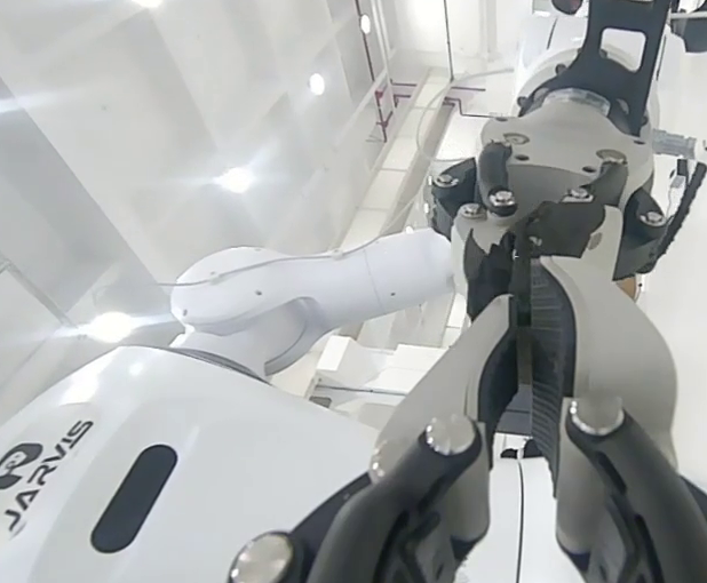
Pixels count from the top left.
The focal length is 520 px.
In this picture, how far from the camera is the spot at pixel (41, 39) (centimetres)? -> About 447.2 centimetres.
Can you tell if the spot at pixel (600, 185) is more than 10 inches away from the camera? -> No.
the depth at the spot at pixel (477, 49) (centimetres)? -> Estimated at 624.2 centimetres.
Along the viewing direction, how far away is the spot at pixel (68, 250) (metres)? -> Close to 5.059 metres.
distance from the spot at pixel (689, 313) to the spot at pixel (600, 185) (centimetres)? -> About 323.8 centimetres.
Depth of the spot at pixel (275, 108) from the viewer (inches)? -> I'd say 233.5 inches.
